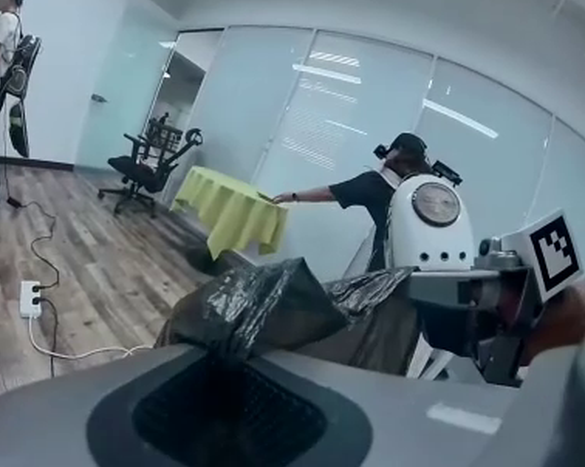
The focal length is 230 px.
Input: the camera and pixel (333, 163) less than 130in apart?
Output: Yes
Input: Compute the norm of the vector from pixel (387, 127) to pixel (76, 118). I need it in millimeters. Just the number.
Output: 3377
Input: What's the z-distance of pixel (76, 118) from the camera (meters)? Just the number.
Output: 1.835
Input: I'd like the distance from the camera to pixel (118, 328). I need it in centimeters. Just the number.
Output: 84.0
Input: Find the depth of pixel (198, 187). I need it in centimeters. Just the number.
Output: 143.5
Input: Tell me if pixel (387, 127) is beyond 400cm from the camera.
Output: No
